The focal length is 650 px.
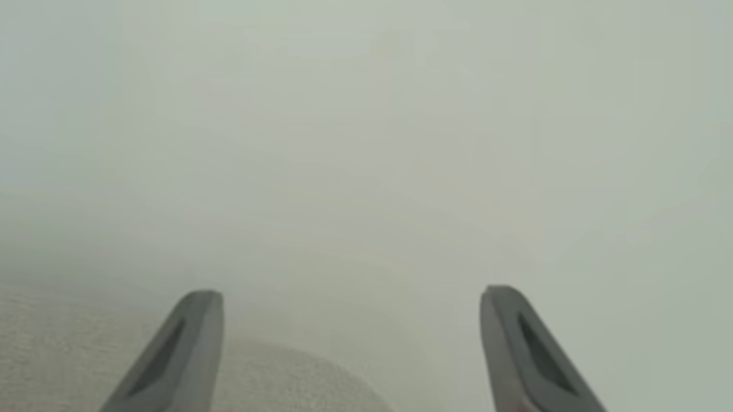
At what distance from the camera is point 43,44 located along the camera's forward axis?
0.345 m

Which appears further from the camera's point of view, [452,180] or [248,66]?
[452,180]

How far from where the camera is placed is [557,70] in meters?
0.403

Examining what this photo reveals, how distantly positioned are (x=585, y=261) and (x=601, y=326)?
8.0 cm

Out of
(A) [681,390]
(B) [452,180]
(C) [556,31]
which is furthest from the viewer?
(A) [681,390]

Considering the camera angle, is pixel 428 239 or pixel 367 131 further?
pixel 428 239

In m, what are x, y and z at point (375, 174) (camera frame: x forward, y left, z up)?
(0.415, -0.006, 0.020)

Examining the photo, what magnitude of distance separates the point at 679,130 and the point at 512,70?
134mm

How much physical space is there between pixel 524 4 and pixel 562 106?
73 mm

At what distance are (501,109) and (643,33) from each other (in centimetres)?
9.4

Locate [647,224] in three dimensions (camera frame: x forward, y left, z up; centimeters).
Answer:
(47.7, -20.9, -1.4)

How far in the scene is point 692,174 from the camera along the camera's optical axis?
1.507ft

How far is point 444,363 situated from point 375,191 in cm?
19.2

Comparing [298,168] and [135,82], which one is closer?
[135,82]

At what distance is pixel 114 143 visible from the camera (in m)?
0.371

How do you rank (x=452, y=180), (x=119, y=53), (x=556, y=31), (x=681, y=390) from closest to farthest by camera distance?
(x=119, y=53)
(x=556, y=31)
(x=452, y=180)
(x=681, y=390)

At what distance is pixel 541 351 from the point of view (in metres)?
0.092

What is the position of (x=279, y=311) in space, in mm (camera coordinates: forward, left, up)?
(436, 60, -72)

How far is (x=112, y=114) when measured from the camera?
36.4 centimetres

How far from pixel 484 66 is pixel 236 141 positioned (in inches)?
6.00

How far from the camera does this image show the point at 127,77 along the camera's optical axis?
357 mm

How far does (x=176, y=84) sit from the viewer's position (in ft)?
1.191

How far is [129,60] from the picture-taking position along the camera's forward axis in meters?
0.354
